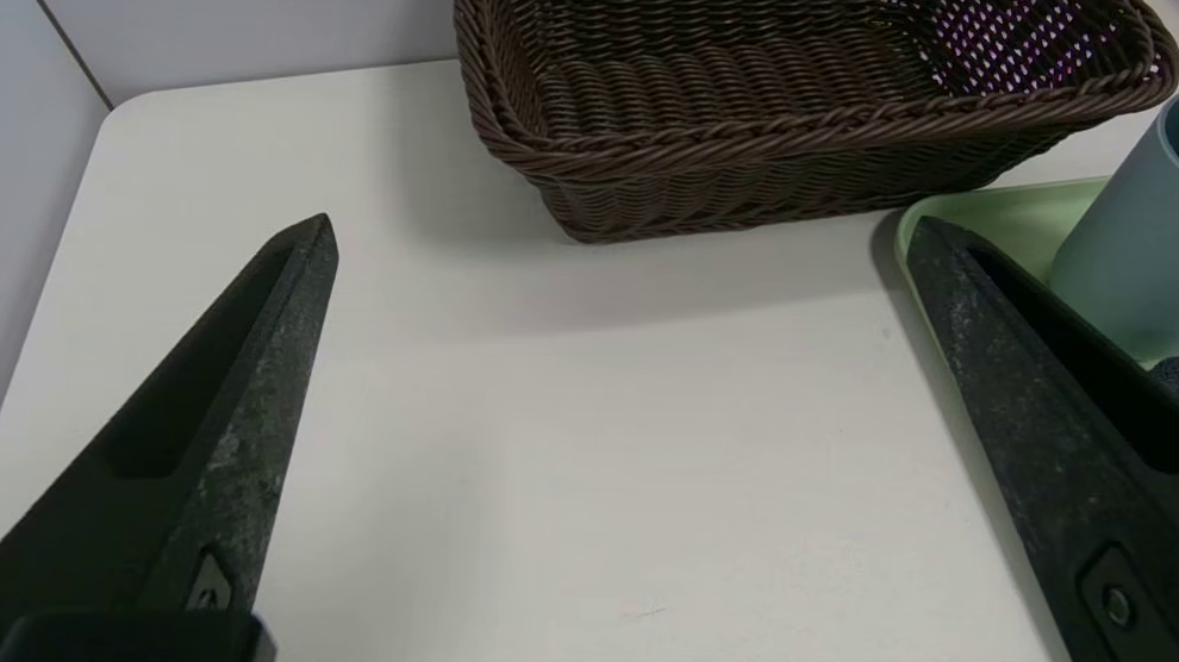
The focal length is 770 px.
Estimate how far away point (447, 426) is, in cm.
33.4
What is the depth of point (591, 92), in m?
0.444
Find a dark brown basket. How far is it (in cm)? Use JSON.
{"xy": [811, 135], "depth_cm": 29.4}
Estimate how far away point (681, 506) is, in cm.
30.9
